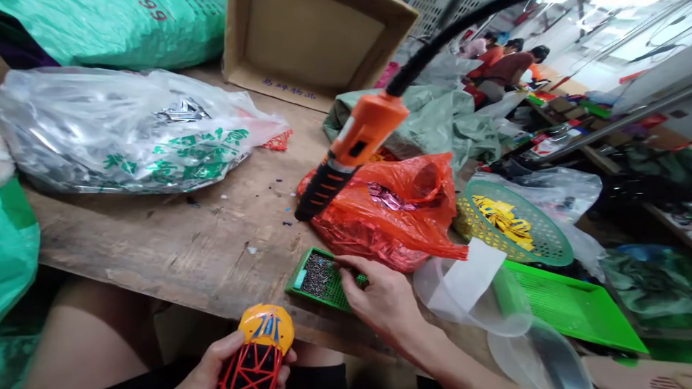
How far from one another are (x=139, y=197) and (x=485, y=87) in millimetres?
3595

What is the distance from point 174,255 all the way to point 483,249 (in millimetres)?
499

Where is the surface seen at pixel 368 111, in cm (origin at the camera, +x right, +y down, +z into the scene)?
(1.2, -6.9, 15.0)

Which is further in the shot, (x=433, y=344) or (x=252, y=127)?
(x=252, y=127)

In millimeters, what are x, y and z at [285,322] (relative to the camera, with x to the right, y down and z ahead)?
(-73, 204, 262)

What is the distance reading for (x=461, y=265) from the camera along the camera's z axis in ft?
1.44

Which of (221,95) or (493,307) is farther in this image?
(493,307)

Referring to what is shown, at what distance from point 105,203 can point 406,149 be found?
0.57 metres

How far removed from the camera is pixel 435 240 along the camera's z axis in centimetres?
40.3

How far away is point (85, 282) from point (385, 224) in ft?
1.38

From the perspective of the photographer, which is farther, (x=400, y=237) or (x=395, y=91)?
(x=400, y=237)

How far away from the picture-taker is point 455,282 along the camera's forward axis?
43.4cm

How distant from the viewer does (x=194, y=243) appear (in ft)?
0.97

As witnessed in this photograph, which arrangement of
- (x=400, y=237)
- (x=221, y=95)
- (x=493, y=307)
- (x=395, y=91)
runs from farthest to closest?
(x=493, y=307), (x=221, y=95), (x=400, y=237), (x=395, y=91)

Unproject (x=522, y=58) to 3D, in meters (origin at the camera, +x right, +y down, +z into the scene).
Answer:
(1.887, -1.991, 3.012)

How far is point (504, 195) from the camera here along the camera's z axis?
0.69 metres

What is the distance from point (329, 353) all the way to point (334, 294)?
0.17 metres

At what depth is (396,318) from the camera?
26.0cm

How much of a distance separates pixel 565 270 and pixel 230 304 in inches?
35.54

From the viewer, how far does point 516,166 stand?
1012 mm

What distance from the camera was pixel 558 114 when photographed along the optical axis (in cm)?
250.4

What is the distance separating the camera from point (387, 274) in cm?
28.2

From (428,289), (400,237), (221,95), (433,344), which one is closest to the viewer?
(433,344)
